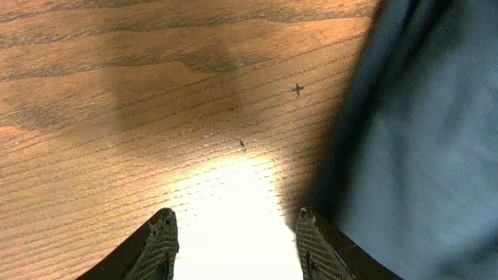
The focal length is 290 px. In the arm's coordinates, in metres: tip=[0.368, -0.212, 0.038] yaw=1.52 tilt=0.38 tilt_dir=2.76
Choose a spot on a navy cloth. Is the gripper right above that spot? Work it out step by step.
Navy cloth: at (416, 190)
Spot straight below the gripper: (223, 181)
Offset right in the picture ≈ 0.096 m
Offset up in the picture ≈ -0.004 m
Picture right, in the arm's axes = (cos(yaw), sin(yaw)) = (cos(1.52), sin(1.52)) = (0.051, 0.999)
Picture up, in the arm's axes = (-sin(yaw), cos(yaw)) = (-0.999, 0.051)
Move = offset right * picture right + offset up * picture up = 0.096 * (0.051, 0.999) + (-0.004) * (-0.999, 0.051) = (0.009, 0.096) m
Goal = tip + move = (0.368, -0.212) + (0.009, 0.096) = (0.377, -0.116) m
Distance to move = sqrt(0.009^2 + 0.096^2) = 0.096 m
Lined up (within 0.02 m)? 0.096 >= 0.02, so no
